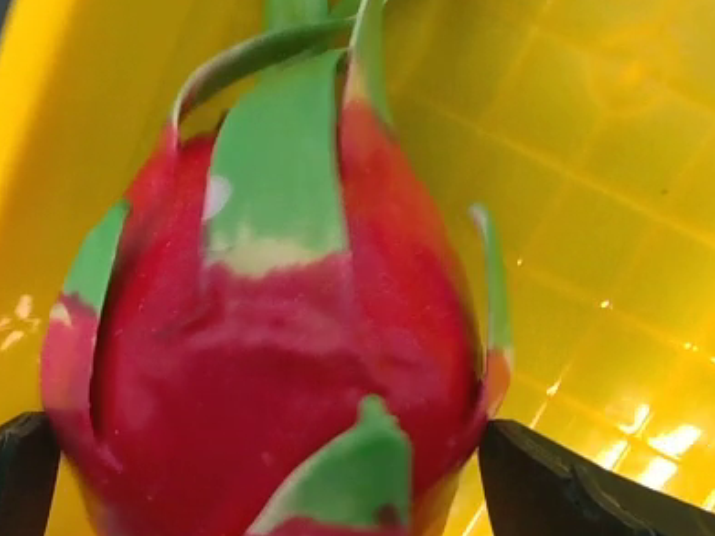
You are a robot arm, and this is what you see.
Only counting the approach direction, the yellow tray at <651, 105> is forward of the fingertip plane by 78 mm.
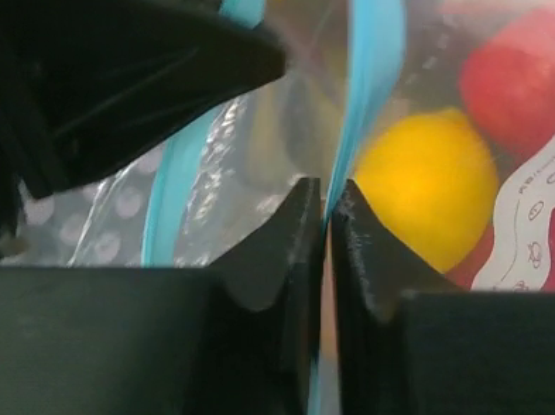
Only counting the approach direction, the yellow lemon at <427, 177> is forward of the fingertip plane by 61 mm.
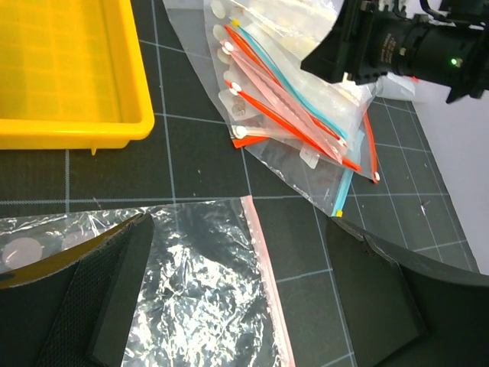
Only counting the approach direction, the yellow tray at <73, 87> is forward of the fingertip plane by 201 mm.
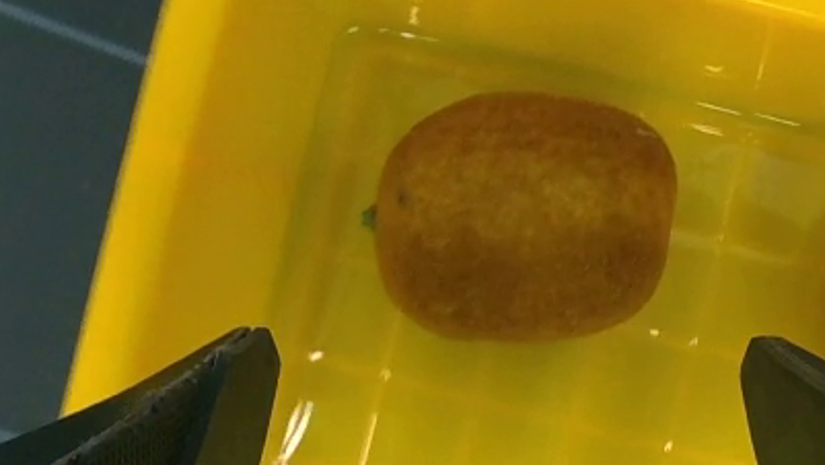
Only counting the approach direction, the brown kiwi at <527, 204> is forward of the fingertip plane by 29 mm.
